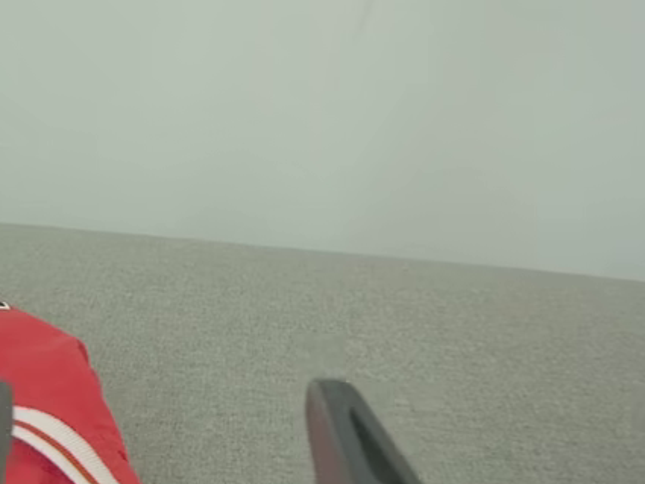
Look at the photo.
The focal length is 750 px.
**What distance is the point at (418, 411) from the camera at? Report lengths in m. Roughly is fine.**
About 0.29 metres

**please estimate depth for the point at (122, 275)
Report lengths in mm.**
About 378 millimetres

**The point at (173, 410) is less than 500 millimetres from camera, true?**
Yep

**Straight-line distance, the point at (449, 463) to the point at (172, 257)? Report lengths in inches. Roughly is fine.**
About 8 inches

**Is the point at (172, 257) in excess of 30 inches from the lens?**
Nope

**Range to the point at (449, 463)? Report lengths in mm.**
About 270 millimetres

